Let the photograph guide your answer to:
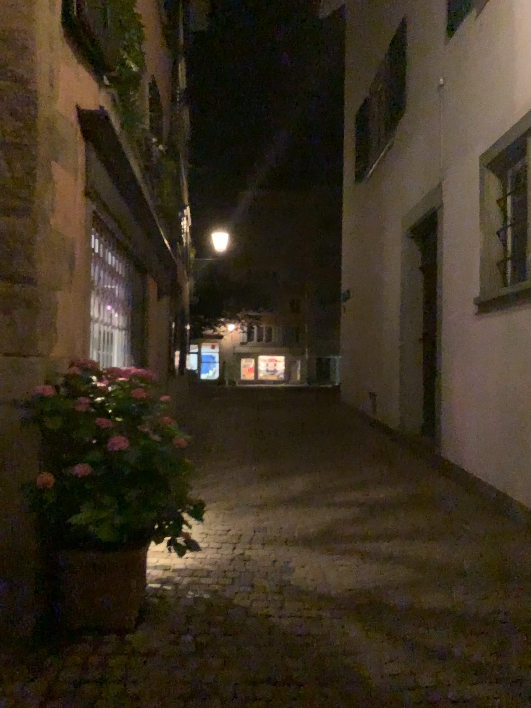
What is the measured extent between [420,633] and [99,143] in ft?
10.9

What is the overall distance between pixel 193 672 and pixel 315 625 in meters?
0.74

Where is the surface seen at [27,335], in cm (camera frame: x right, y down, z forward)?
(-115, -6, 288)

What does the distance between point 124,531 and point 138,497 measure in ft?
0.62

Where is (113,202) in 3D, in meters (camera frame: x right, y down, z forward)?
(-1.04, -1.00, 4.09)

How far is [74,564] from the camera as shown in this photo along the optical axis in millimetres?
2854

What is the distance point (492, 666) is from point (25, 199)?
308 centimetres

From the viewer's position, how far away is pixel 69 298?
332 cm

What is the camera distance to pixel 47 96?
299 centimetres

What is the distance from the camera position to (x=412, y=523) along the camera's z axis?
4672mm

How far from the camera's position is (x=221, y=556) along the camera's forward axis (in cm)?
395

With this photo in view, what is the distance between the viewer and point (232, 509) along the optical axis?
4.99m

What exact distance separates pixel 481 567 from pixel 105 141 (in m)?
3.61

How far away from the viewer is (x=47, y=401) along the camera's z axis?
2.81 m

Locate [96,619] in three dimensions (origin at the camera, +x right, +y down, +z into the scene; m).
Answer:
(-0.83, 1.35, 2.93)

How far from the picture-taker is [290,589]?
3473 millimetres

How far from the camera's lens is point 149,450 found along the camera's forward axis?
120 inches

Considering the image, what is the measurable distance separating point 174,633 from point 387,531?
211 cm
